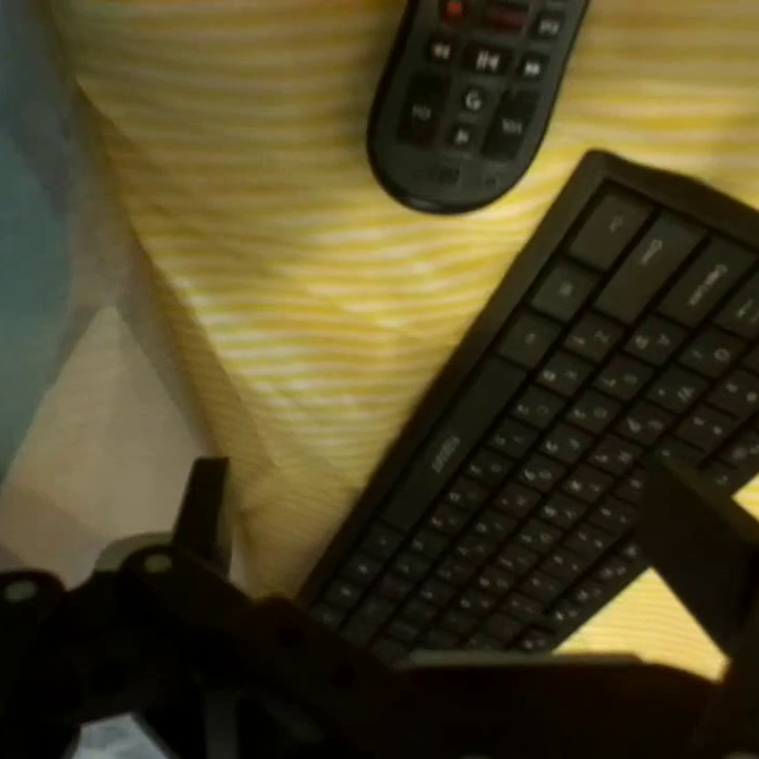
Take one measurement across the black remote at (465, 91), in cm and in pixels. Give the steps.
Real span ~ 4.9 cm
Opposite edges: (387, 65), (548, 120)
Span in pixels = sqrt((548 - 387)**2 + (120 - 65)**2) = 170 px
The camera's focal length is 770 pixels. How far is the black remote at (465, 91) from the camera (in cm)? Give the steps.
Distance = focal length * real span / span in pixels = 770 * 4.9 / 170 = 22.2 cm
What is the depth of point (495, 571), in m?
0.362
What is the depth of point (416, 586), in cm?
38.3
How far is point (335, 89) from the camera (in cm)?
22.9
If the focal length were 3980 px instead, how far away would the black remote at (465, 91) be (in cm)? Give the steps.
Distance = focal length * real span / span in pixels = 3980 * 4.9 / 170 = 114.7 cm
